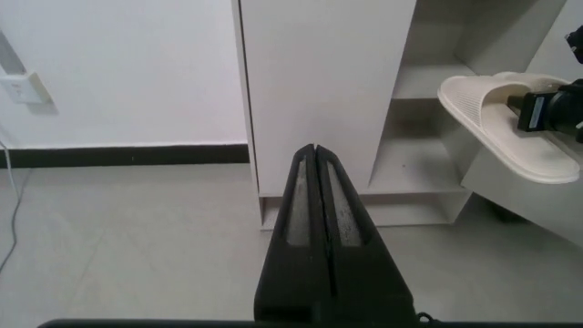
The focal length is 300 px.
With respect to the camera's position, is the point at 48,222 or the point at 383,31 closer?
the point at 383,31

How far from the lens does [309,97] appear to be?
40.2 centimetres

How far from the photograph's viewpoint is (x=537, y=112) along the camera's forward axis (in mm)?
274

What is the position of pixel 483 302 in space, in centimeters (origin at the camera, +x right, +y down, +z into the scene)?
(35.0, 24.2, 52.6)

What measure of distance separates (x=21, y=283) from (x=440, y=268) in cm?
78.3

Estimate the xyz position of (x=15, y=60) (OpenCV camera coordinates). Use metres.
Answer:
(-0.520, -0.204, 0.567)

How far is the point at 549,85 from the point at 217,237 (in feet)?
1.848

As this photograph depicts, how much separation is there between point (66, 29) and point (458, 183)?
77.4 centimetres

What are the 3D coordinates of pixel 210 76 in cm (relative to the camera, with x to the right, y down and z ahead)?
(-15.8, -18.4, 60.8)

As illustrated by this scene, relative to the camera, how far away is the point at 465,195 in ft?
1.874

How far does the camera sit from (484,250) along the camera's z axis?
598 millimetres

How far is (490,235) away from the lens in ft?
2.040

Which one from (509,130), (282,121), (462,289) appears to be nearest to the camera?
(509,130)

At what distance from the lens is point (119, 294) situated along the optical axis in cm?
52.8

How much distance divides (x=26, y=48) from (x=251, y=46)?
1.640 feet

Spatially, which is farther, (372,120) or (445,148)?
(445,148)

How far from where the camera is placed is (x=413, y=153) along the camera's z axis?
0.606 metres

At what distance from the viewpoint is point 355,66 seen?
14.79 inches

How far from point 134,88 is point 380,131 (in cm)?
50.1

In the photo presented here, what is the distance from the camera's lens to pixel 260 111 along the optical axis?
411 mm

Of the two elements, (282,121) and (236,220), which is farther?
(236,220)

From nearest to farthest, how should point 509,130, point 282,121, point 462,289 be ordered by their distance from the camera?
point 509,130 → point 282,121 → point 462,289

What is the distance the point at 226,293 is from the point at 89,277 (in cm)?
25.9
